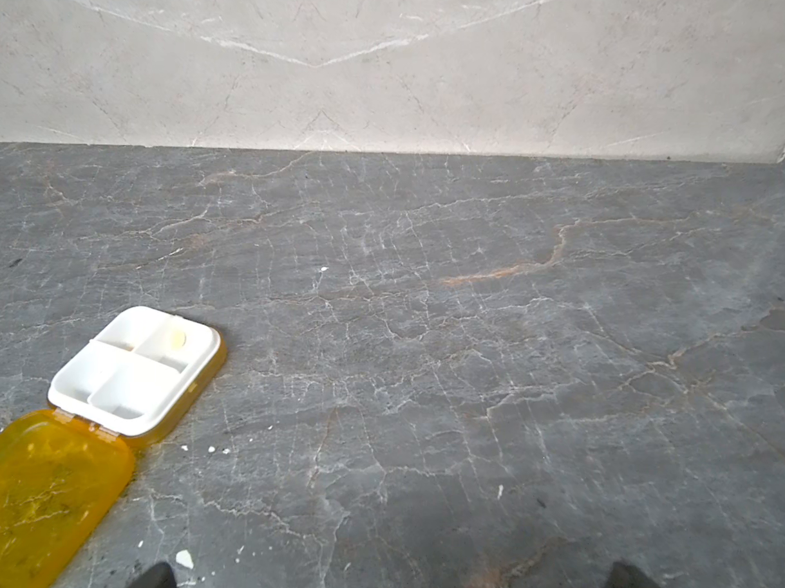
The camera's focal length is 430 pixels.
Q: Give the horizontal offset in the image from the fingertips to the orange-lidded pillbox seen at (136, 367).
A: 14 cm left
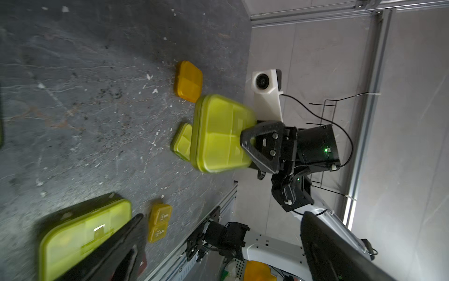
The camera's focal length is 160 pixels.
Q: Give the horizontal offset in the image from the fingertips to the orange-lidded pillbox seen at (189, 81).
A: 7 cm left
